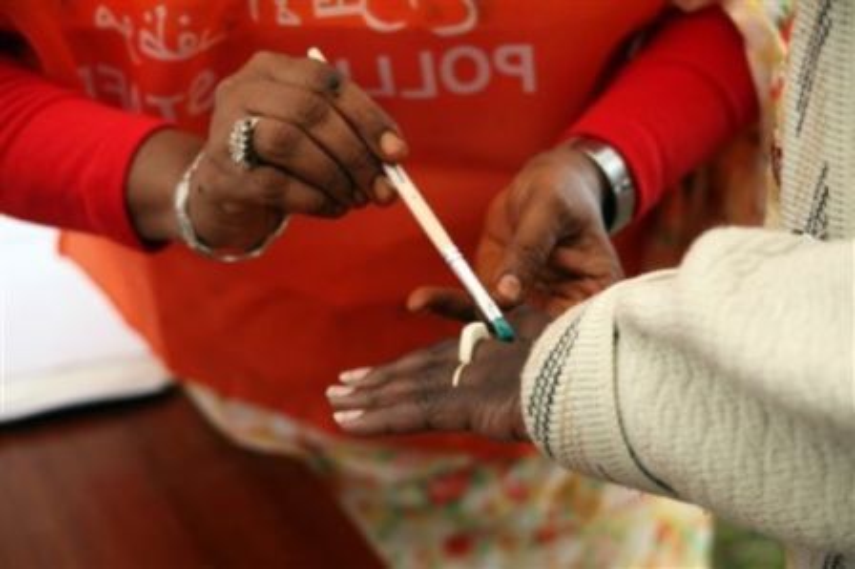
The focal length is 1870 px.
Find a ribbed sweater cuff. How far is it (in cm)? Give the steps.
Location: (581, 396)
Edges: (567, 314), (594, 476)
Size in the image = √((594 − 567)² + (476 − 314)²) = 164 px
True size ≈ 7.6 cm
Distance = focal length × true size ÷ size in the image = 1870 × 7.6 ÷ 164 = 86.7 cm
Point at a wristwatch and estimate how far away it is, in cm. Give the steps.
Location: (615, 182)
Edges: (590, 138), (626, 224)
Size in the image = √((626 − 590)² + (224 − 138)²) = 93 px
True size ≈ 5.7 cm
Distance = focal length × true size ÷ size in the image = 1870 × 5.7 ÷ 93 = 114.6 cm
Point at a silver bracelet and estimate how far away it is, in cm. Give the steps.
Location: (193, 233)
Edges: (174, 197), (258, 256)
Size in the image = √((258 − 174)² + (256 − 197)²) = 103 px
True size ≈ 5.9 cm
Distance = focal length × true size ÷ size in the image = 1870 × 5.9 ÷ 103 = 107.1 cm
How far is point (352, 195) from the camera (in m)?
1.038
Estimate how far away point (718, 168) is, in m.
1.255
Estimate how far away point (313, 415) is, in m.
1.282
